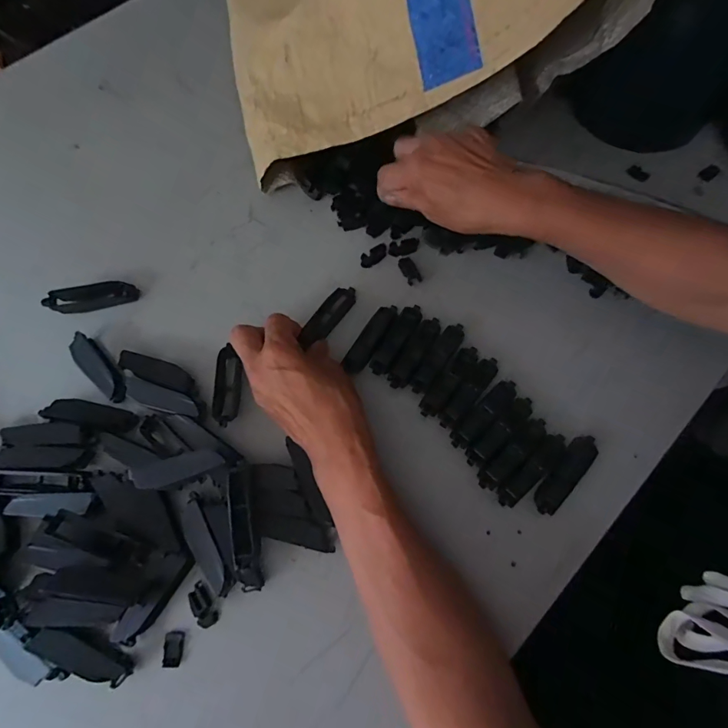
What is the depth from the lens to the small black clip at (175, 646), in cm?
30.4
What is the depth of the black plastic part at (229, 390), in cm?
36.5
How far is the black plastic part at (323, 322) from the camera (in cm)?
38.8
